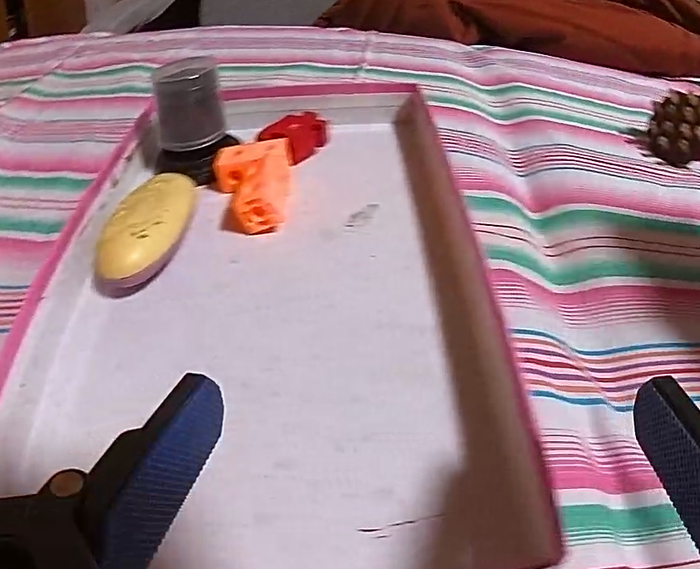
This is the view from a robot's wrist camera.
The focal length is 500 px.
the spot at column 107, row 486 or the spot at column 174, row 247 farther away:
the spot at column 174, row 247
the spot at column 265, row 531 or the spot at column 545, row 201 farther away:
the spot at column 545, row 201
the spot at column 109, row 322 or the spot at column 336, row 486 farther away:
the spot at column 109, row 322
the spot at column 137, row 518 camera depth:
77 millimetres
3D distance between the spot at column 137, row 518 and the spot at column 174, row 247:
164 millimetres
